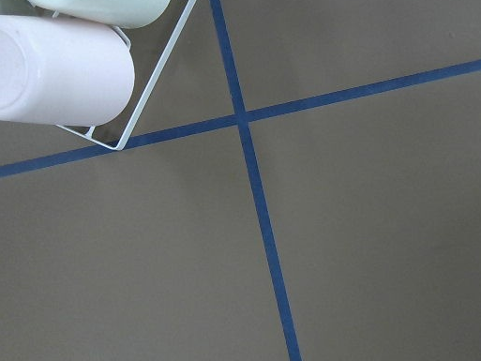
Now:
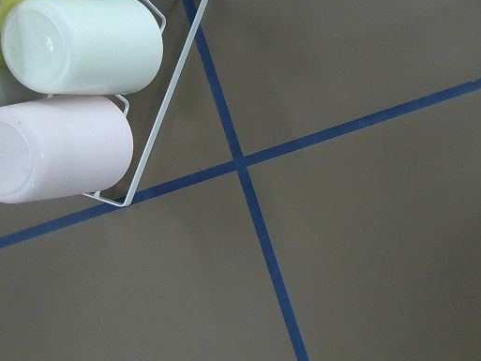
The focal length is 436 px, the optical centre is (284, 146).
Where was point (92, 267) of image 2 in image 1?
[77, 210]
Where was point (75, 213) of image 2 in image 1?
[64, 152]
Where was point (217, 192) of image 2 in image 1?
[214, 145]
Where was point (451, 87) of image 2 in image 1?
[465, 62]
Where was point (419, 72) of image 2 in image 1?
[434, 43]
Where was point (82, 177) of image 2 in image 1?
[79, 103]
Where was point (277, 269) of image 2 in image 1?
[269, 230]
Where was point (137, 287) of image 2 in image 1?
[122, 234]
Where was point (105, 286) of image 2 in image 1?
[89, 231]
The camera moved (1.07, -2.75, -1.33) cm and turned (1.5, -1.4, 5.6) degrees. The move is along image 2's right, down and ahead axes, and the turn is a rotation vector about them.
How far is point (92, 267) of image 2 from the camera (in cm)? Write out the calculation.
Same point in image 1: (77, 210)
Lens distortion: small
Corrected for the turn = (77, 210) rotated by (-1.5, 1.4, -5.6) degrees = (97, 240)
Disparity in y = 240 − 267 = -27 px
Pixels from centre = 240 − 146 = 94 px
Depth = (focal length × move down − pixels from centre × move ahead) / disparity = (436 × (-2.75) − 94 × (-1.33)) / (-27) = (-1199 − (-125.02)) / (-27) = -1073.98 / (-27) = 39.8 cm
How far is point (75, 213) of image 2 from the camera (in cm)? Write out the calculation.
Same point in image 1: (64, 152)
Lens distortion: small
Corrected for the turn = (64, 152) rotated by (-1.5, 1.4, -5.6) degrees = (79, 184)
Disparity in y = 184 − 213 = -29 px
Pixels from centre = 184 − 146 = 38 px
Depth = (focal length × move down − pixels from centre × move ahead) / disparity = (436 × (-2.75) − 38 × (-1.33)) / (-29) = (-1199 − (-50.54)) / (-29) = -1148.46 / (-29) = 39.6 cm
